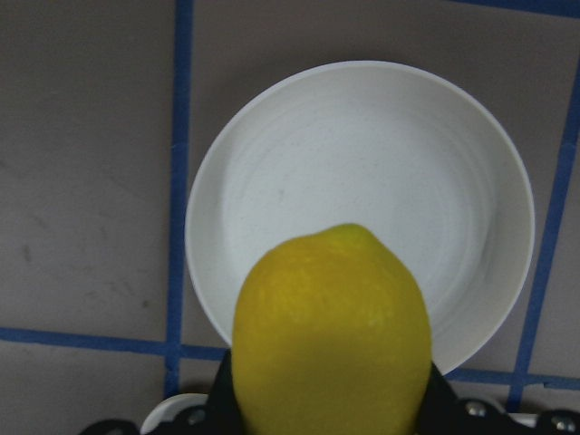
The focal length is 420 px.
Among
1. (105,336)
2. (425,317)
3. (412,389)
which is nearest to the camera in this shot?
(412,389)

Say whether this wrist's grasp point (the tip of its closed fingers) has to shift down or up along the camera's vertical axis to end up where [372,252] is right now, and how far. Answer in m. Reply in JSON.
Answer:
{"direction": "up", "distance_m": 0.041}

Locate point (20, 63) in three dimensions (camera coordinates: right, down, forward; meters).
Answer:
(-0.165, -0.094, 0.255)

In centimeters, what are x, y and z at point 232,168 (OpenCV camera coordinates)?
(-3.6, -3.0, 25.4)

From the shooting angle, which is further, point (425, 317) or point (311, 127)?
point (311, 127)

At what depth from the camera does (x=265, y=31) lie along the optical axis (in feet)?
0.829

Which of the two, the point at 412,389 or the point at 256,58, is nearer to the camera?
the point at 412,389

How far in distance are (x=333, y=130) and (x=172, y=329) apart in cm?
17.5

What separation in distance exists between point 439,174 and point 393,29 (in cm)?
9.2

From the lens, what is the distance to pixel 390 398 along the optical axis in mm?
122

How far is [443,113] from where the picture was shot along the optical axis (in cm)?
25.0

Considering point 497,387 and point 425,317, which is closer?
point 425,317

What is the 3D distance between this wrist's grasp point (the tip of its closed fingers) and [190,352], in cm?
16.5

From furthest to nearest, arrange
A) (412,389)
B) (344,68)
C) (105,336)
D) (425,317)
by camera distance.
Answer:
(105,336) > (344,68) > (425,317) > (412,389)

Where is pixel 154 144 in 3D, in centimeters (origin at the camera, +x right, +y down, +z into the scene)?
(-8.7, -4.6, 26.7)

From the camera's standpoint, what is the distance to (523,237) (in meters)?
0.257

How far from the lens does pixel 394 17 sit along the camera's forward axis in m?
0.251

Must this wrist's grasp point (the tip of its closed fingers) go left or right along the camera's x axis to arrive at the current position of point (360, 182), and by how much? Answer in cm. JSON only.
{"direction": "right", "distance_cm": 3.2}

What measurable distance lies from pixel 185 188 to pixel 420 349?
0.619 ft

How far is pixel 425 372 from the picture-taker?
0.129 meters

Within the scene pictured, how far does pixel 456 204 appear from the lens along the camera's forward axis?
0.269 meters

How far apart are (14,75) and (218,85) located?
125 mm

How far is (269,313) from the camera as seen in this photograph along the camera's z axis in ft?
0.398

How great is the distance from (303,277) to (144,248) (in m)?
0.189

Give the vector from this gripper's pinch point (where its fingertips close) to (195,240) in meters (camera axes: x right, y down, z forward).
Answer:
(-0.070, -0.044, 0.093)

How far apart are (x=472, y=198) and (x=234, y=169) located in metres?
0.150

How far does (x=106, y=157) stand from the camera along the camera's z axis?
268mm
